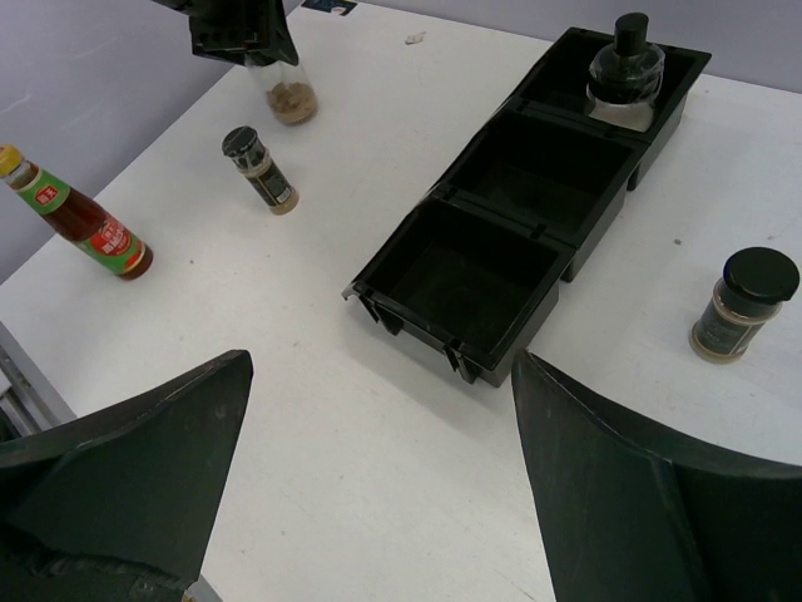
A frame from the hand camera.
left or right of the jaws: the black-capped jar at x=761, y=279 Right
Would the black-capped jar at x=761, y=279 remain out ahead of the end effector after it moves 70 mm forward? Yes
